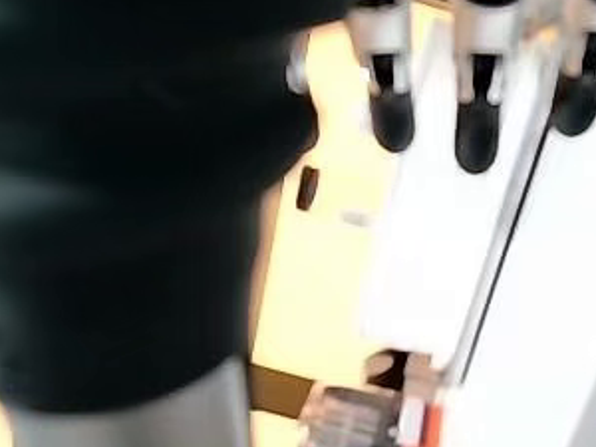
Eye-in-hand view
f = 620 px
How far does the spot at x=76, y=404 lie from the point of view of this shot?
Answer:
8 cm
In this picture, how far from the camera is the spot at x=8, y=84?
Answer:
5 cm
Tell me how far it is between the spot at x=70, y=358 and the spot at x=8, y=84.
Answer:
3 cm
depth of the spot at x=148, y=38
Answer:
6 cm
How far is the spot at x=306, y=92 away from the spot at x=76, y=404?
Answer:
4 cm
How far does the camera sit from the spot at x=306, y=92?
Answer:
7 cm
